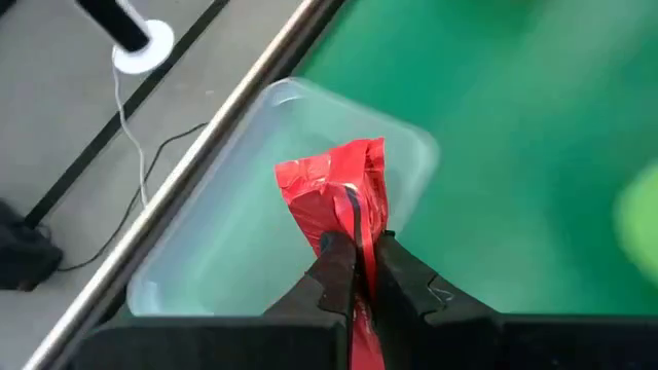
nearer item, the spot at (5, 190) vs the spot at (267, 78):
The spot at (267, 78).
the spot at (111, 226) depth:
122.9 centimetres.
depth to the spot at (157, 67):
144.6 centimetres.
